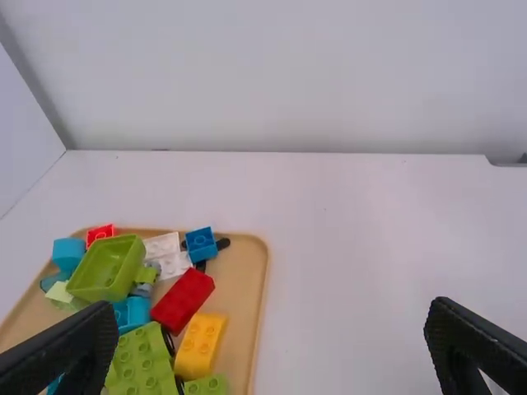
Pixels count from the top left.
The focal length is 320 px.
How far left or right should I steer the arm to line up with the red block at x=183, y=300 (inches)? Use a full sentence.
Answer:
The side-to-side move that centers the gripper on the red block at x=183, y=300 is 3.5 in to the left.
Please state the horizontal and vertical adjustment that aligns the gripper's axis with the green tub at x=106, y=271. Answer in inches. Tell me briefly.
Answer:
Shift 7.2 in to the left and 6.0 in down.
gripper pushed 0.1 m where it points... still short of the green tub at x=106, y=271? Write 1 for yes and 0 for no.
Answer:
1
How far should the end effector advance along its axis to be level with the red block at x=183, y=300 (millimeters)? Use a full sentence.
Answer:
Along where the gripper points, the separation between its tips and the red block at x=183, y=300 is 177 mm.
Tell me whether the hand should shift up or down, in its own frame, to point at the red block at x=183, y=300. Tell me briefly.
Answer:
Go down.
